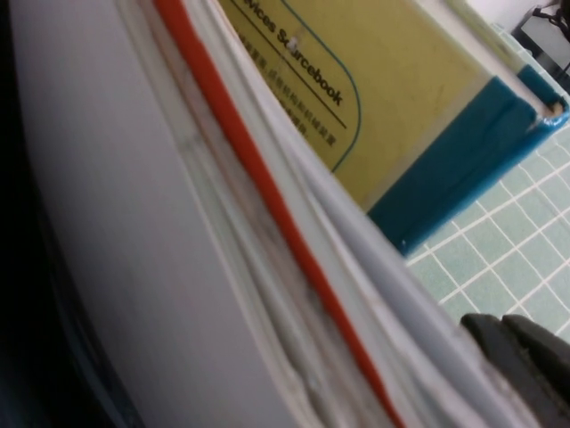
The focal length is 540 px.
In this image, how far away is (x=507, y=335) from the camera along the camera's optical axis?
10.3 centimetres

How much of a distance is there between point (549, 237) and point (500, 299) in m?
0.102

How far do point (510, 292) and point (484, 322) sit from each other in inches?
14.63

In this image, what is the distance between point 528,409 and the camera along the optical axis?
0.079 metres

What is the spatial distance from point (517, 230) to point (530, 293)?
6.3 cm

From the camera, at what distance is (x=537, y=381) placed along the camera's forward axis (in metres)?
0.088

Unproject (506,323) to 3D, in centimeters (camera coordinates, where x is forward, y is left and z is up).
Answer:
(10.9, -4.4, -2.1)

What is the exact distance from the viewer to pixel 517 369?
9.0cm

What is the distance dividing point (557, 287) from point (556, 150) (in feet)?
0.584

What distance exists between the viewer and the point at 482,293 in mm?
440

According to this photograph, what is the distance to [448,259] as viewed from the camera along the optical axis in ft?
1.464

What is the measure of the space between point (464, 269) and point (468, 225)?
4.7 cm

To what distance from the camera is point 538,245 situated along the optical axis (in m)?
0.493

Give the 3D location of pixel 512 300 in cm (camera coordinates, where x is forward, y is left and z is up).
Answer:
(44.8, -18.5, -6.6)

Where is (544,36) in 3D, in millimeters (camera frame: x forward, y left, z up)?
(781, -368, 263)

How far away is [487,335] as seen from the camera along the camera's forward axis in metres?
0.102

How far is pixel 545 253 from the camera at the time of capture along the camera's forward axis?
491 millimetres
